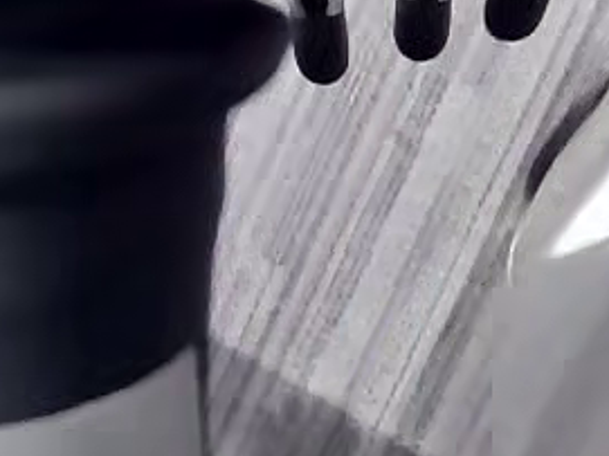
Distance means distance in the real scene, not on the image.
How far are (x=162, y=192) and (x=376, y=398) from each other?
2.013 ft

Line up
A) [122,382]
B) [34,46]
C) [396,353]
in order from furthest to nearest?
[396,353] > [122,382] > [34,46]

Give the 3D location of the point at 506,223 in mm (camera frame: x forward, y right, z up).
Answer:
(627, 188, 4)

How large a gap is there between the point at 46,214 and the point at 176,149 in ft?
0.042

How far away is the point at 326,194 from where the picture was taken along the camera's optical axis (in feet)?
2.200

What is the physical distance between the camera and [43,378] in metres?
0.070

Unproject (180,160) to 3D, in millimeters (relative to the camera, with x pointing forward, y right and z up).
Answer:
(65, -12, 6)

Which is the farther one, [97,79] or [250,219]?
[250,219]

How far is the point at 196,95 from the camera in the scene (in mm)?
62

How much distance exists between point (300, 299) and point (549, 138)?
0.284 metres

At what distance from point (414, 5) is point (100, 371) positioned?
13.0 cm

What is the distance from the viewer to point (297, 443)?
666 millimetres

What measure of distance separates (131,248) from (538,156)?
608mm

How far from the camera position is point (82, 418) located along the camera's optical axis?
0.073 metres

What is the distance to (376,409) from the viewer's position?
0.650 metres

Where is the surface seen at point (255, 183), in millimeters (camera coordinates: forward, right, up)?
(687, -50, 46)

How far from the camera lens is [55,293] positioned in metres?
0.066

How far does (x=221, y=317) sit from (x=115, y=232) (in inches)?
25.18

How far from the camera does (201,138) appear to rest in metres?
0.066

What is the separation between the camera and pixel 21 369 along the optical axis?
6.9 centimetres

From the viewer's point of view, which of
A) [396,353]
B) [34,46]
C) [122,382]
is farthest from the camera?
[396,353]

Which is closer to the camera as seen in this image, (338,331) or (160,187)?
(160,187)

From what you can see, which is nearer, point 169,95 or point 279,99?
point 169,95
